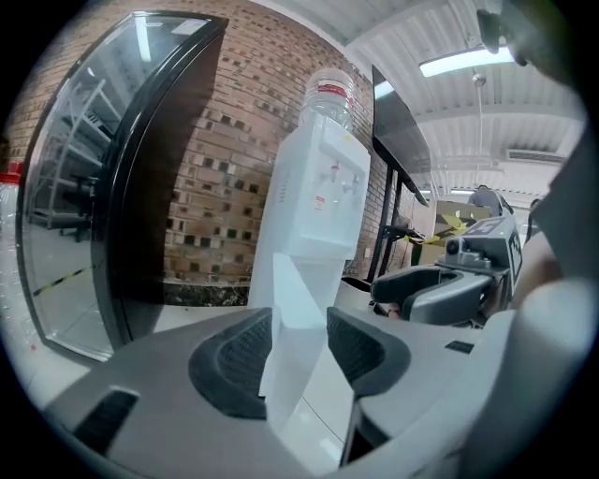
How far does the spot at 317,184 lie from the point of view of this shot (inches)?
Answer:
16.7 inches
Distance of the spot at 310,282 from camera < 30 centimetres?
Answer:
no
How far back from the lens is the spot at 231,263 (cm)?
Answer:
67.5 centimetres
